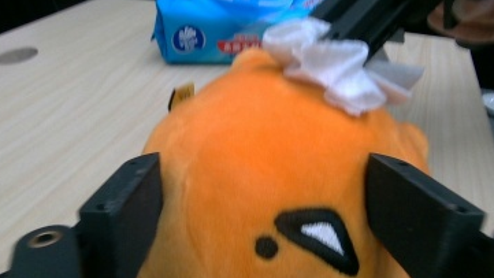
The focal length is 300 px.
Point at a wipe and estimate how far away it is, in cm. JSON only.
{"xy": [322, 62], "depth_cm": 11.3}
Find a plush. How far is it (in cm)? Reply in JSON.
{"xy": [267, 249], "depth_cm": 7.8}
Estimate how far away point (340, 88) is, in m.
0.111
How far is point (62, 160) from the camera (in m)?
0.230
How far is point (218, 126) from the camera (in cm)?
9.2
